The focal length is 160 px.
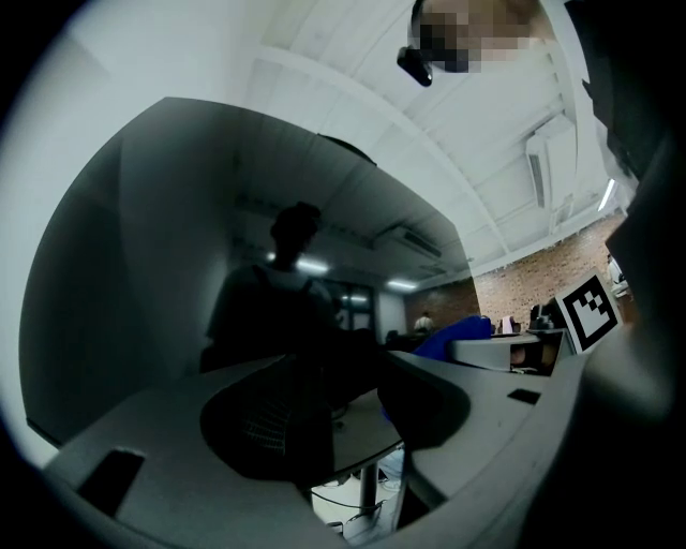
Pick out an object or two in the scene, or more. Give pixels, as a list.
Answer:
- cloth (456, 332)

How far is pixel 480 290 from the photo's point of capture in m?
3.70

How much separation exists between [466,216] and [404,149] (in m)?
1.74

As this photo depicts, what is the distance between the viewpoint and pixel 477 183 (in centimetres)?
173.0

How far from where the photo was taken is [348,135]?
1.33m

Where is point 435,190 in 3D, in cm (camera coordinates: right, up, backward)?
(129.6, 115.3, -192.9)

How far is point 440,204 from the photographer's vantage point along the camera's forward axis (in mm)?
2155

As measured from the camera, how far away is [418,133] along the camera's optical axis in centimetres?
114.9

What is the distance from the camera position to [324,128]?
1246mm

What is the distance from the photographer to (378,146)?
1.44m

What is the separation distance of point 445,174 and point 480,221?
1465 mm

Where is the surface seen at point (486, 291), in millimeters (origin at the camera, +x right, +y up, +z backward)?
(3922, -492, -3563)

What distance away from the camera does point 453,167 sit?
1.46 metres
